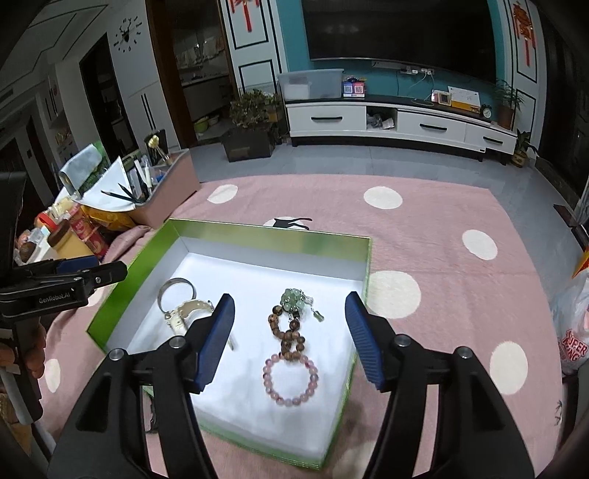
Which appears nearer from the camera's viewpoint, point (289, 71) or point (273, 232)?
point (273, 232)

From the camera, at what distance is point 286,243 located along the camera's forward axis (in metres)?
0.254

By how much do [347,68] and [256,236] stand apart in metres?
1.888

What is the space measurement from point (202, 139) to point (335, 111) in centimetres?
178.0

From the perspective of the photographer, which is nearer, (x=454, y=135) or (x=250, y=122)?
(x=454, y=135)

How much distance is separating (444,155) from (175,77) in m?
2.859

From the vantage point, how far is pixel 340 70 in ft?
4.024

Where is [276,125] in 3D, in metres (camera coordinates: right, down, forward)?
(-0.123, -0.956, 1.730)

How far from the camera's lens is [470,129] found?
1192 millimetres

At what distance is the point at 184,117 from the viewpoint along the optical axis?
2.205m

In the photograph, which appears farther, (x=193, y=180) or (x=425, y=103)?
(x=425, y=103)

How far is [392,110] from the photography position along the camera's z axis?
1.402 metres

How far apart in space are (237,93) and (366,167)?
4.519ft

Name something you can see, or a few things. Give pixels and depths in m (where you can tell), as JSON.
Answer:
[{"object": "pink blanket", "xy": [459, 206], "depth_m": 0.338}, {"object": "shallow green box", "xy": [324, 241], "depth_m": 0.236}, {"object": "pink bead bracelet", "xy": [290, 377]}]

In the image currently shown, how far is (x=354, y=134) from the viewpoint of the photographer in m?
1.548

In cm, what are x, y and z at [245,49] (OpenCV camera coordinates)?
(-39.6, -165.3, 142.6)

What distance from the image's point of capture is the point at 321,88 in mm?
1389

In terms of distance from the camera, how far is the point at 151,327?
247mm
